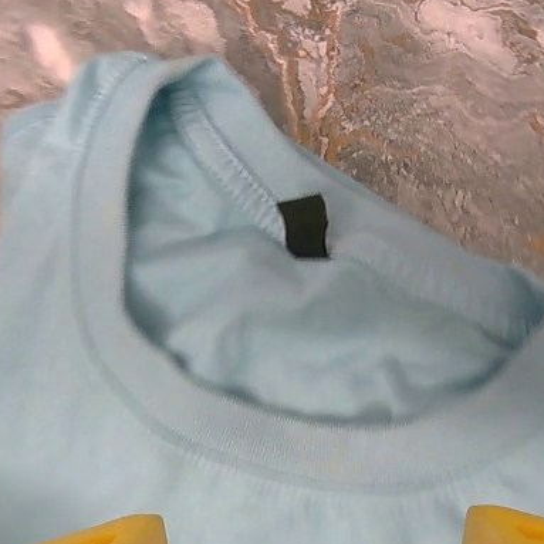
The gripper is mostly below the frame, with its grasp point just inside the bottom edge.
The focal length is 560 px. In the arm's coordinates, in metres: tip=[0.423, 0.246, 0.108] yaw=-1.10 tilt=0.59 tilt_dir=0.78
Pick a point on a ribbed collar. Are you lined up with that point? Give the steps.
Ribbed collar: at (279, 432)
Going straight down, the gripper lands at: (361, 475)
Error right in the image ≈ -0.024 m
Error up in the image ≈ 0.012 m
Image right, in the arm's axes = (cos(yaw), sin(yaw)) = (cos(-1.10), sin(-1.10)) = (0.454, -0.891)
Image up, in the arm's axes = (-sin(yaw), cos(yaw)) = (0.891, 0.454)
Move = error right × image right + error up × image up = -0.024 × (0.454, -0.891) + 0.012 × (0.891, 0.454) = (0.000, 0.027) m
Target = tip + move = (0.423, 0.246) + (0.000, 0.027) = (0.423, 0.273) m
Distance to move = √(0.000² + 0.027²) = 0.027 m
Lined up (within 0.02 m)? 0.027 ≥ 0.02, so no
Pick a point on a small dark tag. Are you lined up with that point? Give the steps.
Small dark tag: at (306, 225)
Going straight down, the gripper lands at: (361, 475)
Error right in the image ≈ -0.013 m
Error up in the image ≈ 0.073 m
Image right, in the arm's axes = (cos(yaw), sin(yaw)) = (cos(-1.10), sin(-1.10)) = (0.454, -0.891)
Image up, in the arm's axes = (-sin(yaw), cos(yaw)) = (0.891, 0.454)
Move = error right × image right + error up × image up = -0.013 × (0.454, -0.891) + 0.073 × (0.891, 0.454) = (0.059, 0.045) m
Target = tip + move = (0.423, 0.246) + (0.059, 0.045) = (0.482, 0.291) m
Distance to move = √(0.059² + 0.045²) = 0.074 m
Lined up (within 0.02 m)? 0.074 ≥ 0.02, so no
